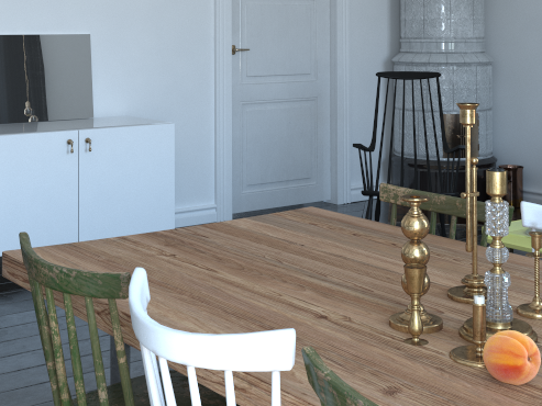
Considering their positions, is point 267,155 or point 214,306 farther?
point 267,155

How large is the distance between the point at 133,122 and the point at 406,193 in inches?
266

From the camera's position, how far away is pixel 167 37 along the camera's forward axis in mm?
6053

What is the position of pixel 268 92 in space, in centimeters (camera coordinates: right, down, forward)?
(-1, -75, 666)

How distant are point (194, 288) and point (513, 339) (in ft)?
2.59

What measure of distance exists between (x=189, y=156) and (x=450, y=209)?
372 centimetres

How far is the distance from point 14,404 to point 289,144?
12.1 feet

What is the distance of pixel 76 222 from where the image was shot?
525cm

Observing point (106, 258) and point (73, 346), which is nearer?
point (73, 346)

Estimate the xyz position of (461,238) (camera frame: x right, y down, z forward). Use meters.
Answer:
(1.14, 0.20, 6.01)

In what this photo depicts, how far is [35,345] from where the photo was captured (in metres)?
4.06

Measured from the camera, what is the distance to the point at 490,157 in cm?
705

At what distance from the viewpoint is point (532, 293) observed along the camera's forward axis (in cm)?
215

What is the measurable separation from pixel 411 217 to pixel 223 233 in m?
0.95

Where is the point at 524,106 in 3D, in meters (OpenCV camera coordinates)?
(1.82, -0.69, 6.97)

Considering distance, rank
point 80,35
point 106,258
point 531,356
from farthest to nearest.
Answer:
1. point 80,35
2. point 106,258
3. point 531,356

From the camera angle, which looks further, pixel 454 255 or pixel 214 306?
pixel 454 255

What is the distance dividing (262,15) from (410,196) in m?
4.80

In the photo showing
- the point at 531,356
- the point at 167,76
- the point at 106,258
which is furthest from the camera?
the point at 167,76

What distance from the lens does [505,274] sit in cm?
184

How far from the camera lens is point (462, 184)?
6883 millimetres

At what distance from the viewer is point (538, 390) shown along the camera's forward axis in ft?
5.28

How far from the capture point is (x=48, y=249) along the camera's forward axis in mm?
2523
